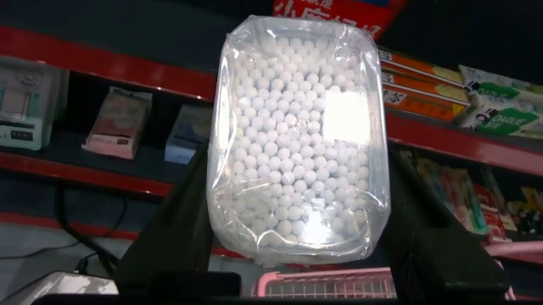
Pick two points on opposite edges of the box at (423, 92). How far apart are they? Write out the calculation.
Real size ≈ 5.0 cm
Edges: (419, 113), (427, 80)
Apparent size = √((427 − 419)² + (113 − 80)²) = 34 px
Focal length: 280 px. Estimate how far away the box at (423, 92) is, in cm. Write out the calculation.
Distance from the camera = focal length × real size / apparent size = 280 × 5.0 / 34 = 41.2 cm
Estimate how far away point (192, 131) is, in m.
0.765
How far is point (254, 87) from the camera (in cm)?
9.1
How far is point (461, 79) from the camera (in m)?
0.466
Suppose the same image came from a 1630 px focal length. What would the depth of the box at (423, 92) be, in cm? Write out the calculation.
Distance from the camera = focal length × real size / apparent size = 1630 × 5.0 / 34 = 239.7 cm
